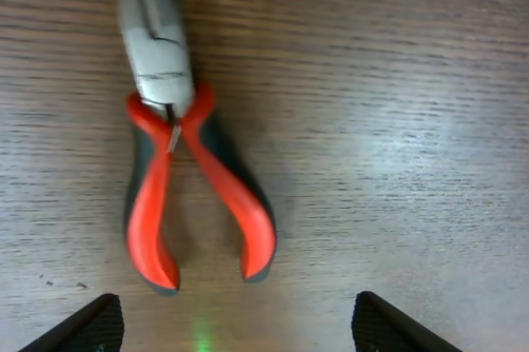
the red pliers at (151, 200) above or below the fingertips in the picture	above
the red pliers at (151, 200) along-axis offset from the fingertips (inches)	0.6
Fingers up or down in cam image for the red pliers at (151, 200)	up
